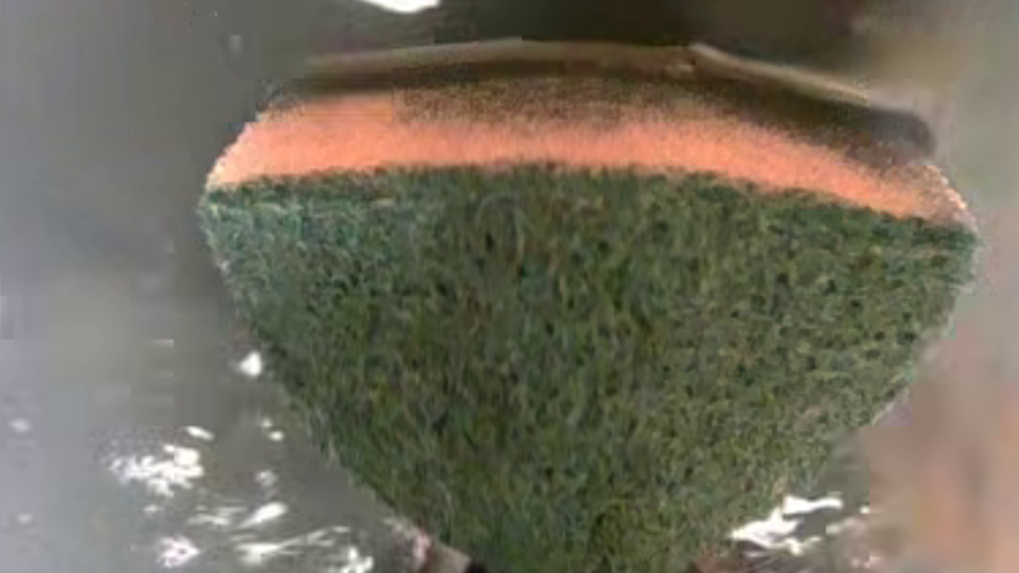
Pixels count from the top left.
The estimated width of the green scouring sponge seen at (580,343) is 2.0 in.
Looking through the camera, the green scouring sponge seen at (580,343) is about 2.6 in away.
